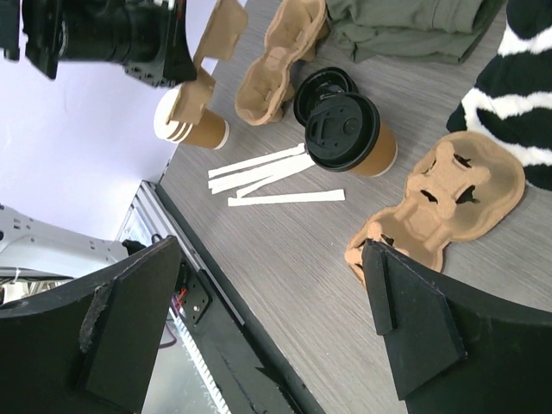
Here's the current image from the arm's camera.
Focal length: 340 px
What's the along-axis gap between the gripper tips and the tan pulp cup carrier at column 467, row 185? In the pointing direction, the distance still to close between the jaws and the tan pulp cup carrier at column 467, row 185 is 135 millimetres.
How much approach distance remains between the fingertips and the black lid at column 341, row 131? The gripper's remaining advance to be level with the black lid at column 341, row 131 is 209 millimetres.
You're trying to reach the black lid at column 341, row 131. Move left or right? Measured against the claw, the black lid at column 341, row 131 lies right.
